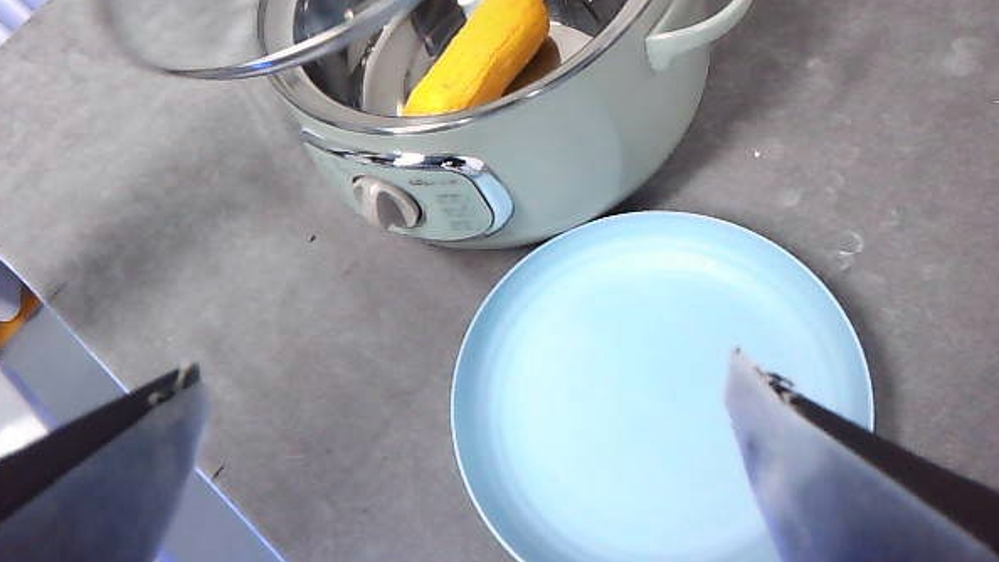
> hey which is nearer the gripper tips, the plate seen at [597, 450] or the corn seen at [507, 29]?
the plate
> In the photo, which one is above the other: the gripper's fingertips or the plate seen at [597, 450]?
the gripper's fingertips
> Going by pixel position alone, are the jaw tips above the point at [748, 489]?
yes
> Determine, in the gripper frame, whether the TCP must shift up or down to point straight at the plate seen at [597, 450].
down
